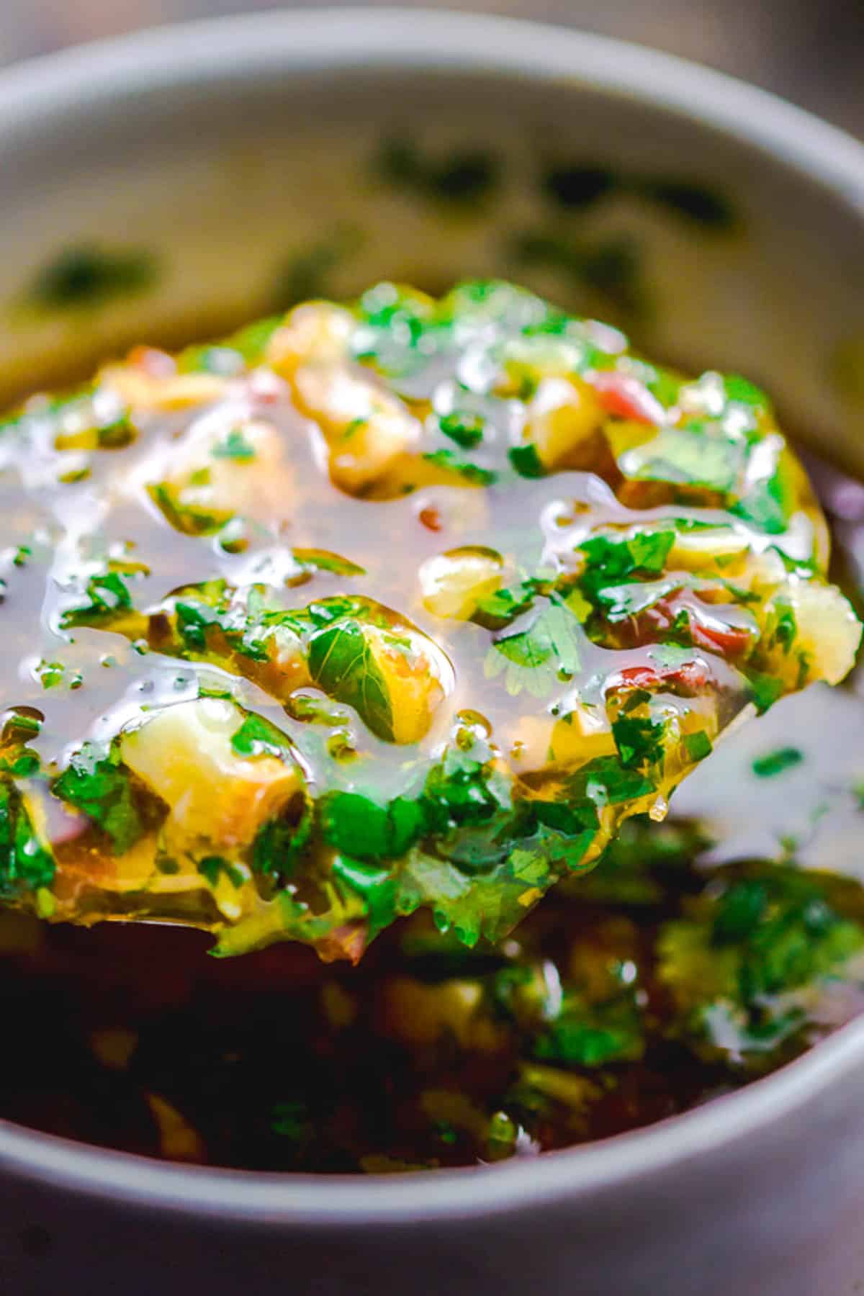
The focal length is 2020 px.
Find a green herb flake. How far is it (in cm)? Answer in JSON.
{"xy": [91, 278], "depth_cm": 17.3}
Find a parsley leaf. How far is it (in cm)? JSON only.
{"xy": [353, 674], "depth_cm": 12.8}
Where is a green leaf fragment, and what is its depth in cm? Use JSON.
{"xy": [103, 795], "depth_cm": 12.7}
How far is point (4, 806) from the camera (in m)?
0.127
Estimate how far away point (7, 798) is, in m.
0.127
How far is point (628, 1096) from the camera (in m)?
0.137
